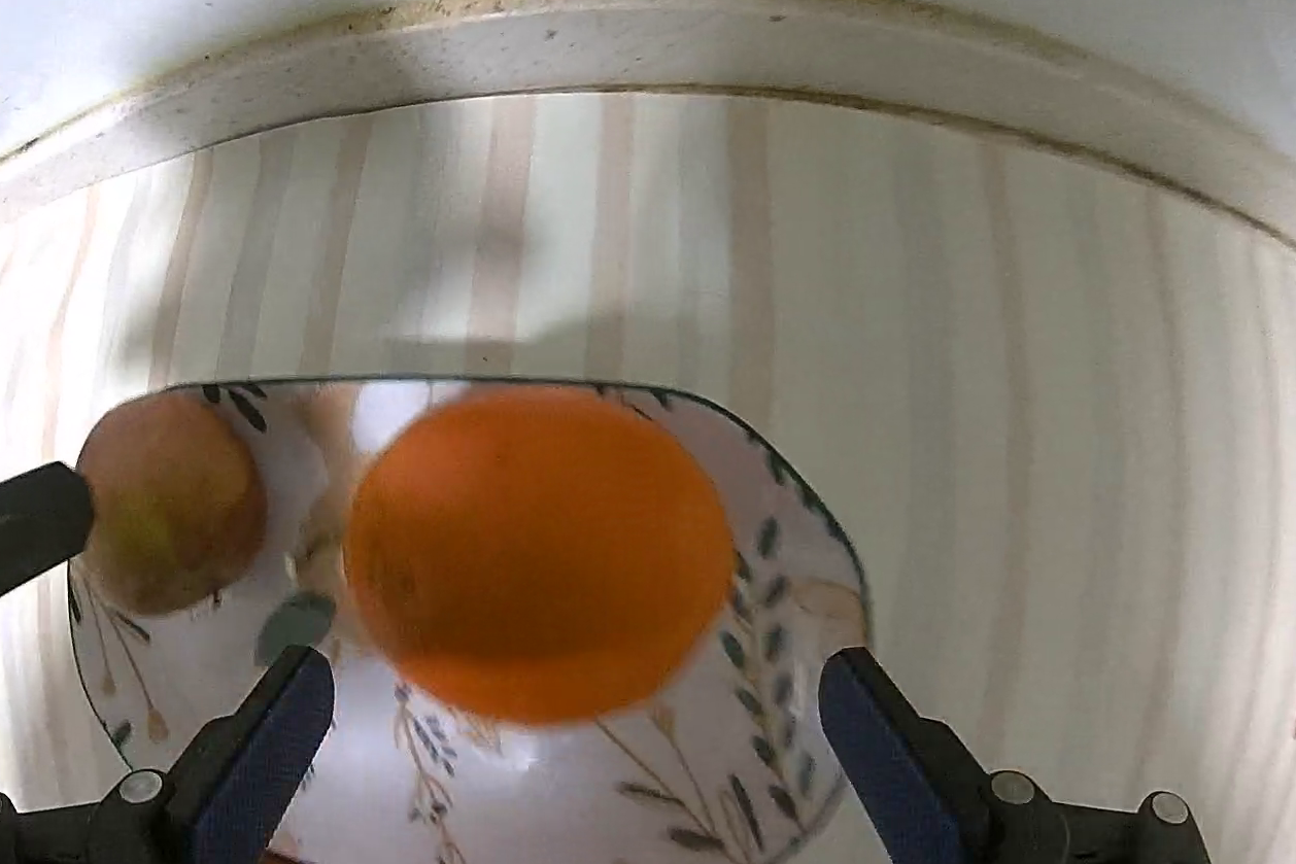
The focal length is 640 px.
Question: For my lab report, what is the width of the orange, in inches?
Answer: 3.0 inches.

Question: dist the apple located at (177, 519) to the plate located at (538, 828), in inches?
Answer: 5.5 inches.

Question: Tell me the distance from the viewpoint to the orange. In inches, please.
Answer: 4.3 inches.

